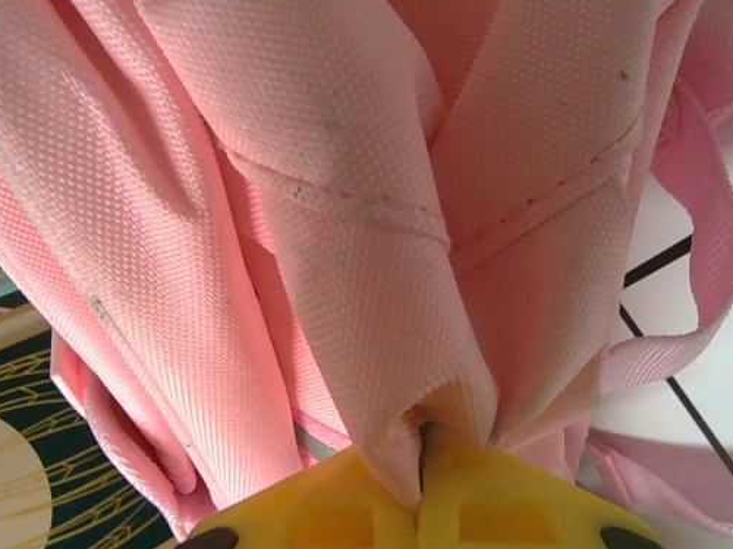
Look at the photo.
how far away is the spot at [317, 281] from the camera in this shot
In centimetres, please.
7.0cm

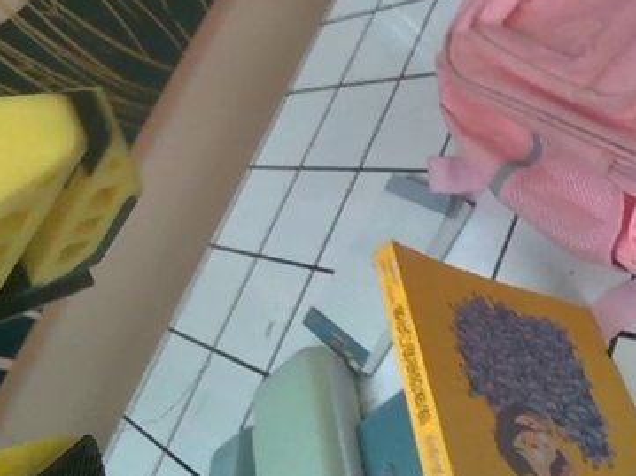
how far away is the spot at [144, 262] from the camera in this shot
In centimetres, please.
80.1cm

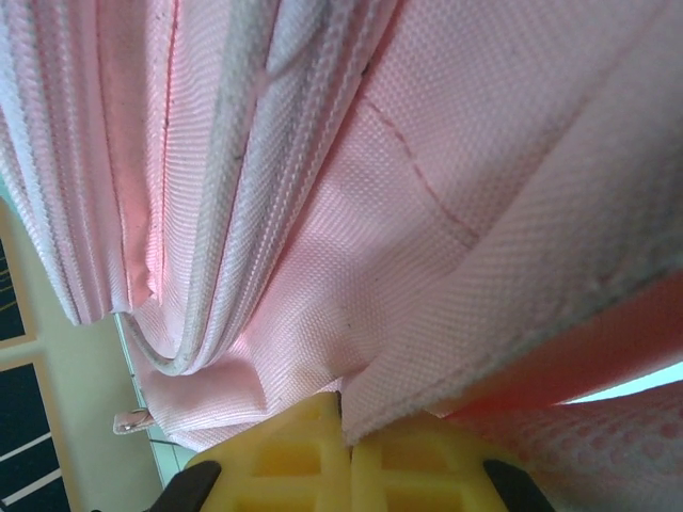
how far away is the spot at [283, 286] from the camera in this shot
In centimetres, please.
10.0cm

